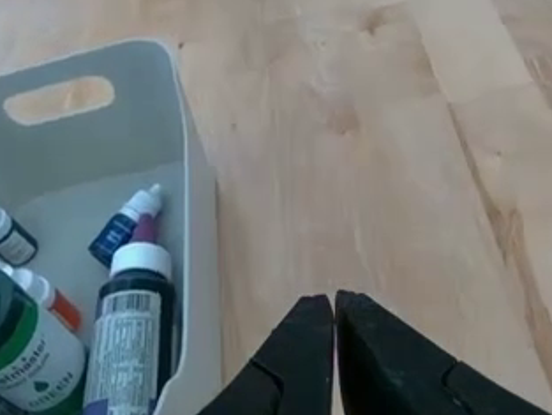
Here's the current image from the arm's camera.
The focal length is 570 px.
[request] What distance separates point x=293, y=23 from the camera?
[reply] 37.8 centimetres
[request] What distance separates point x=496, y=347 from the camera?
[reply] 22.3 centimetres
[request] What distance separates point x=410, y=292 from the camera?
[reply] 24.5 centimetres
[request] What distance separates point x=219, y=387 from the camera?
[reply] 23.4 centimetres
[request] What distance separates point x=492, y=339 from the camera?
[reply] 22.5 centimetres
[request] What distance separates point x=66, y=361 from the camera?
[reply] 22.1 centimetres
